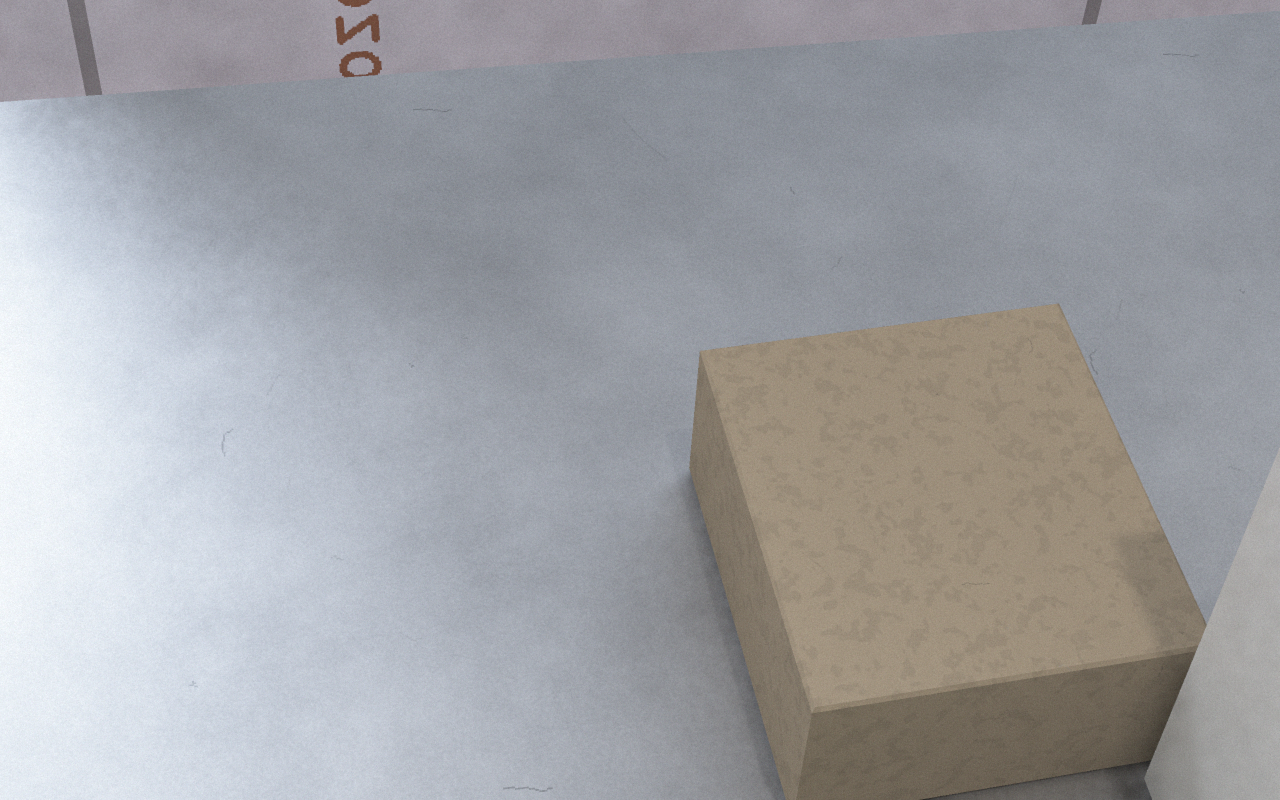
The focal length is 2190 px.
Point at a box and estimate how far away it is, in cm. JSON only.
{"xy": [938, 557], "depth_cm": 45.2}
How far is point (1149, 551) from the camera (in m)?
0.456
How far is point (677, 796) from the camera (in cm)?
46.2
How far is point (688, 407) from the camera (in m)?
0.533
